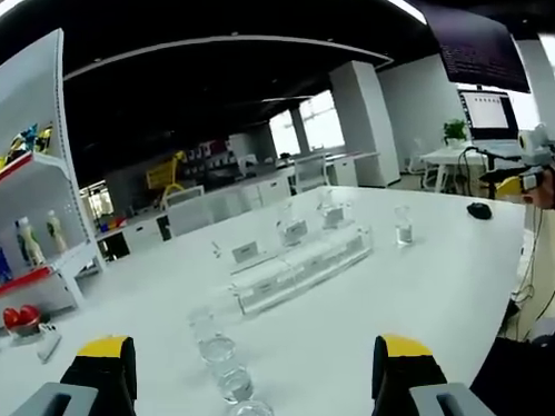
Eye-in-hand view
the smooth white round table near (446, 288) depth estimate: 31.9 centimetres
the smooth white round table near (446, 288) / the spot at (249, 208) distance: 114.9 centimetres
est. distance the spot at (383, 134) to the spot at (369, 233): 434.4 centimetres
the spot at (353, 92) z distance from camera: 405.8 centimetres
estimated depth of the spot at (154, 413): 18.9 centimetres
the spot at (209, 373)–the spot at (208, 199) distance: 106.6 centimetres
